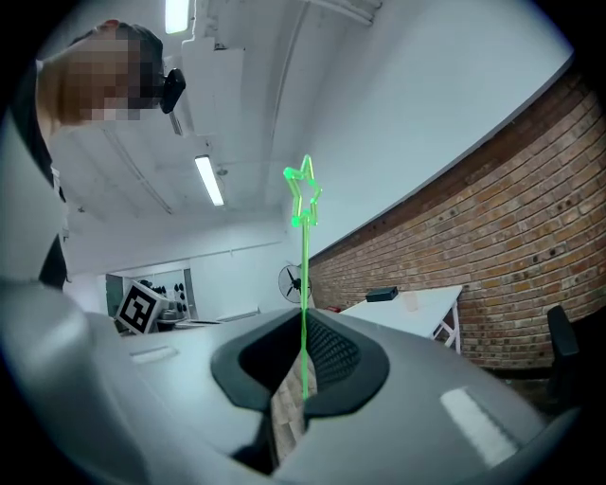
From this vantage point, how far off is the point at (314, 287), in feet? A rough figure will do.
=> 10 ft
From the camera, how far is the point at (196, 179), in feet? A rough figure will do.
=> 8 ft
The point at (235, 165) further away than the point at (374, 250)? (Y/N)
=> Y
Report the point-to-point distance between the point at (196, 179) and the point at (257, 219). I need it in feet. A rough figure will do.
=> 5 ft
Guess how far the point at (249, 245) is from the lens. I need it in feet. A rough figure will do.
=> 11 ft
